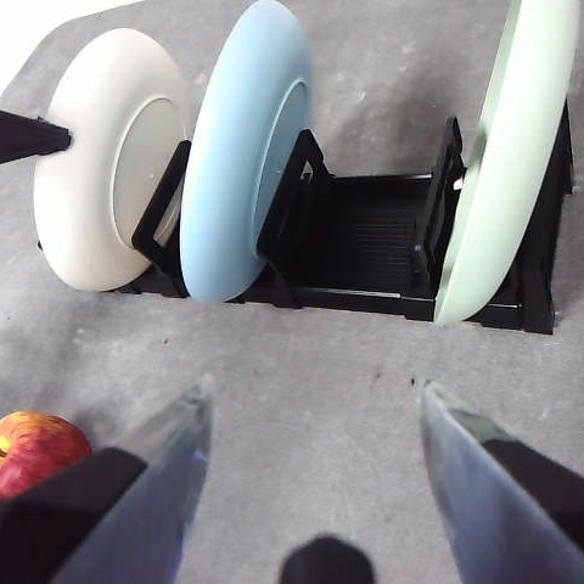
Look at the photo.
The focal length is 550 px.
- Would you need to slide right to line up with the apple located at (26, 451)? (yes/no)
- no
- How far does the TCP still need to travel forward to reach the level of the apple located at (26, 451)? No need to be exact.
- About 20 centimeters, forward only.
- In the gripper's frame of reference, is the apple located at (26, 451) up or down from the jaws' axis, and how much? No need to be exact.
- Move 17 centimeters down.
